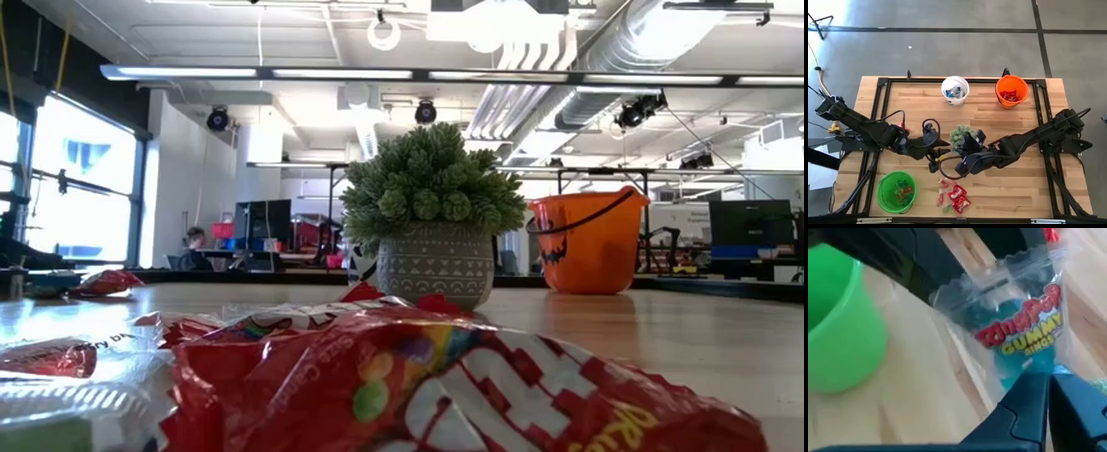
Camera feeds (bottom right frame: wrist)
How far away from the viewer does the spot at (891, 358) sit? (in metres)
0.425 metres
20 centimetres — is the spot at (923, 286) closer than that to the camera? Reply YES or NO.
YES
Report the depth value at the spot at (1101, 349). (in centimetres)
35.2 centimetres
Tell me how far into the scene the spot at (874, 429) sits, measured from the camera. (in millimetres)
384 millimetres
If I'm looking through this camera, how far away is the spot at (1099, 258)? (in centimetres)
41.5 centimetres
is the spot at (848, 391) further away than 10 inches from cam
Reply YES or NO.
YES
